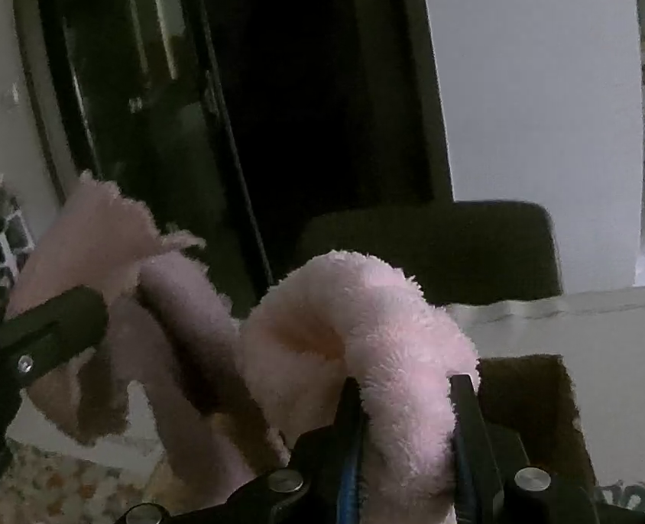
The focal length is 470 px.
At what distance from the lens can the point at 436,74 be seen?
1.20m

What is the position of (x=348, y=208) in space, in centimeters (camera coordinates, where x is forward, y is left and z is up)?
(163.4, -9.0, 18.7)

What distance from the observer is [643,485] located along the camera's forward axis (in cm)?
28.3

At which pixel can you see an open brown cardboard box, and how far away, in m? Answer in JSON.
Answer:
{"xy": [540, 413], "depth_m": 0.265}

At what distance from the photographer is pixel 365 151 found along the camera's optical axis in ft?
5.01

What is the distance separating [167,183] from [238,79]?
0.52 m

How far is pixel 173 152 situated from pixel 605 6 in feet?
5.02

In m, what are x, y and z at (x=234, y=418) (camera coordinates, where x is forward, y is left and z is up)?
(0.152, 0.031, -0.052)

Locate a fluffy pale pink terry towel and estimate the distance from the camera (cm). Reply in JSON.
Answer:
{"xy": [391, 352], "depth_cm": 9.6}

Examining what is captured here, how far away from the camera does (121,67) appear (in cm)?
158.7

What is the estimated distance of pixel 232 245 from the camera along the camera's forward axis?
1814 mm

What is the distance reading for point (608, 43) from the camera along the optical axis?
3.357ft

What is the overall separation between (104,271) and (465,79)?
124.8 cm

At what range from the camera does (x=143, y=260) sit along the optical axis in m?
0.15

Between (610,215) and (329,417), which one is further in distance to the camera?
(610,215)

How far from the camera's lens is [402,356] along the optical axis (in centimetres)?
9.6

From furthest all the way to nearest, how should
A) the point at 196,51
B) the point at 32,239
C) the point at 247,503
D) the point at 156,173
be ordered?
the point at 32,239 > the point at 156,173 > the point at 196,51 > the point at 247,503

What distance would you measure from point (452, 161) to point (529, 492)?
1326 mm

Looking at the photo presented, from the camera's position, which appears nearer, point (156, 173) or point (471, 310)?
point (471, 310)
